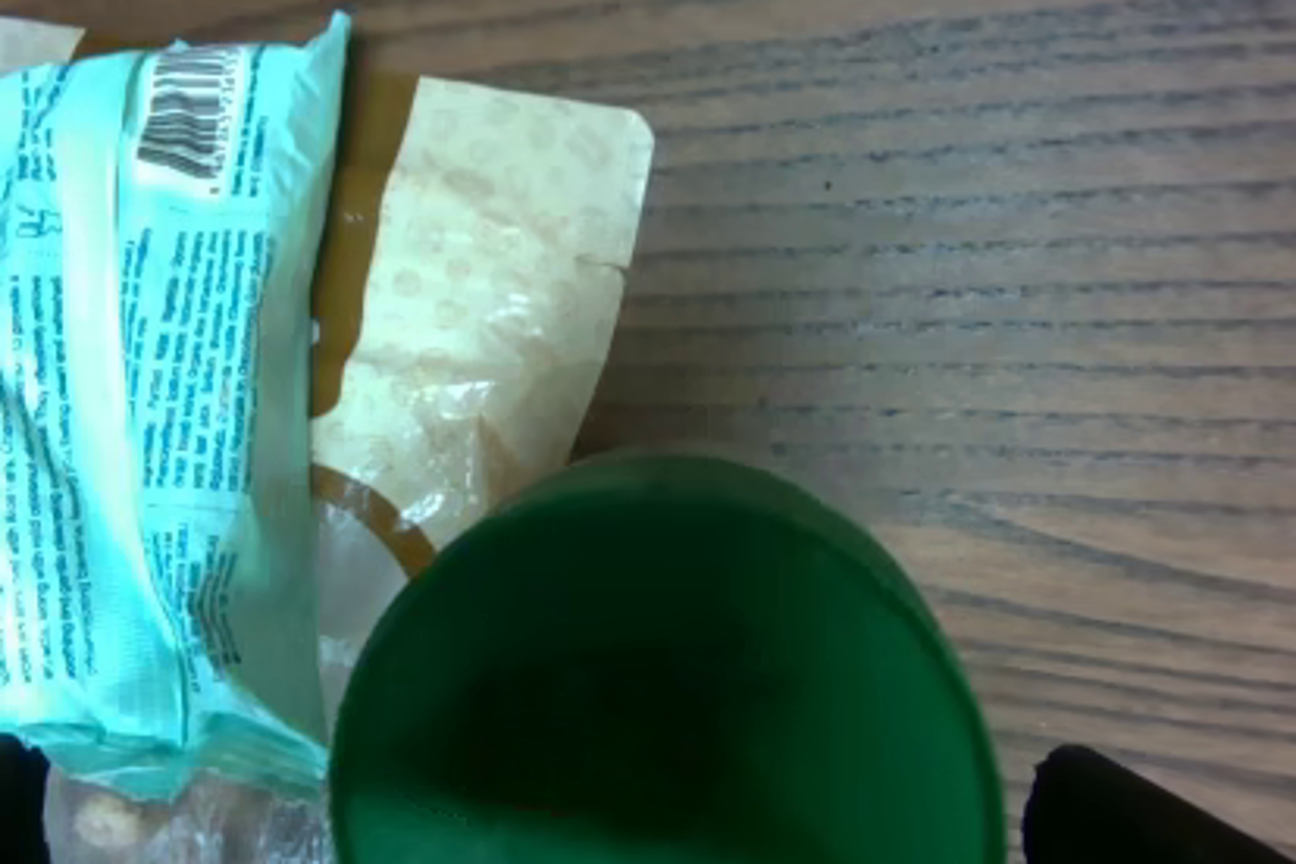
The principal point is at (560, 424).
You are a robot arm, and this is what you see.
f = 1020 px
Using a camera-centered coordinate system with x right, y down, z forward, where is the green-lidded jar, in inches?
(0.4, 1.3, 3.8)

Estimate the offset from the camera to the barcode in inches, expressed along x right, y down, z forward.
(-2.3, -1.7, 6.3)

